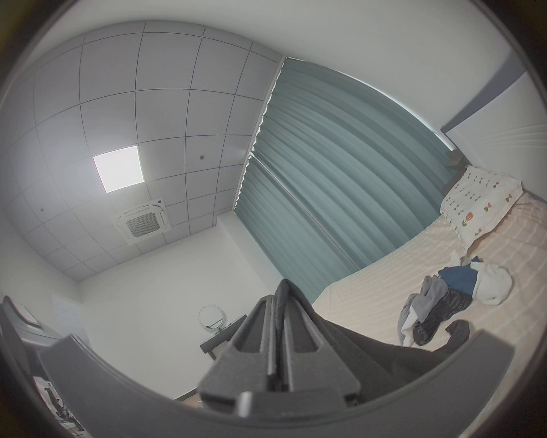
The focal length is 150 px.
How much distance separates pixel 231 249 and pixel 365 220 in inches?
111.59

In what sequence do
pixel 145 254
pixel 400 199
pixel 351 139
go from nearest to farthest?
pixel 400 199 < pixel 351 139 < pixel 145 254

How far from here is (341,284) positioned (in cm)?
151.2

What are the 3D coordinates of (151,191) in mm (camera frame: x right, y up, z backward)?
(-1834, 418, -1827)

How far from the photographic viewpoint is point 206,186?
2.559 meters

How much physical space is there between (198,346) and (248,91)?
425.8cm

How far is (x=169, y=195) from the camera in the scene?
2121mm

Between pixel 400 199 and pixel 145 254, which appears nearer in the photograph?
pixel 400 199

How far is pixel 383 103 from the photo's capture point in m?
0.998

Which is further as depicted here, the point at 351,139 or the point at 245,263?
the point at 245,263

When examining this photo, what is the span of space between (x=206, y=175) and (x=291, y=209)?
1.561 metres

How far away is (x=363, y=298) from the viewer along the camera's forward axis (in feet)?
3.000

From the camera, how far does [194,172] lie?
84.44 inches

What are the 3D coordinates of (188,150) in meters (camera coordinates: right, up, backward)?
(-1.196, 0.972, -1.802)

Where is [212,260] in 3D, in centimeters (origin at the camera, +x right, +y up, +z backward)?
(-136.6, -92.8, -314.7)

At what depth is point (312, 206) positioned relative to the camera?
6.751 feet

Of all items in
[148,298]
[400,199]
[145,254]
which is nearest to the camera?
[400,199]

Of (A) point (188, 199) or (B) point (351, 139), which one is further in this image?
(A) point (188, 199)

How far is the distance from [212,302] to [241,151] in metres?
2.981

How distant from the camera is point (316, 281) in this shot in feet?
8.075

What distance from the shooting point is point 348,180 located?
1.569 meters

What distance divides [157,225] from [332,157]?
306.6 cm

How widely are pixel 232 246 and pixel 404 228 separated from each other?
10.361 ft
